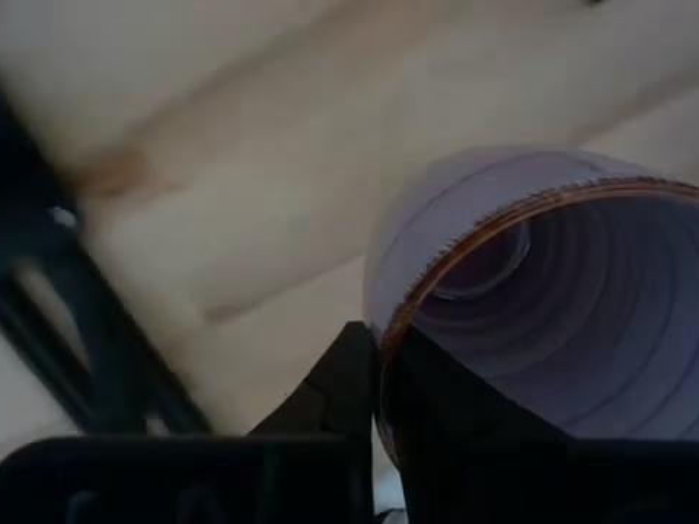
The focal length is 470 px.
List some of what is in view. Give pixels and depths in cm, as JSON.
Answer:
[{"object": "translucent purple cup", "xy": [567, 304], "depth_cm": 15.0}]

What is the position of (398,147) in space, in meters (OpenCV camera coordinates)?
(0.031, -0.073, 0.304)

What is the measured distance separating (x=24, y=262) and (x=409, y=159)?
0.845 ft

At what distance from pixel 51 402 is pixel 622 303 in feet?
1.244

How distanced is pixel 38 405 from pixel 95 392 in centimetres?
9.5

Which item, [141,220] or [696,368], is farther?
[141,220]

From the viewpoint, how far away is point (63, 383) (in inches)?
12.76

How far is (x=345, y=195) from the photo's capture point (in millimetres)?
312

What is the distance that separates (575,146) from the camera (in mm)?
307

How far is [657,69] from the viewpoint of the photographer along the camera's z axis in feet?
0.967

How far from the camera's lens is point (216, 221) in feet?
1.028

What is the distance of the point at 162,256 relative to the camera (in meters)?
0.319

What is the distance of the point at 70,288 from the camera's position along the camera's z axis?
1.000 ft

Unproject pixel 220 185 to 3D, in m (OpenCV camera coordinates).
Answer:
(-0.084, -0.050, 0.306)

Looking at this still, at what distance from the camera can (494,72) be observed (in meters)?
0.292

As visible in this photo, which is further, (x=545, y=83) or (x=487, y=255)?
(x=545, y=83)

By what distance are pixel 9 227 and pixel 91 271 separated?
5.4 centimetres

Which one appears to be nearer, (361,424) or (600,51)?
(361,424)
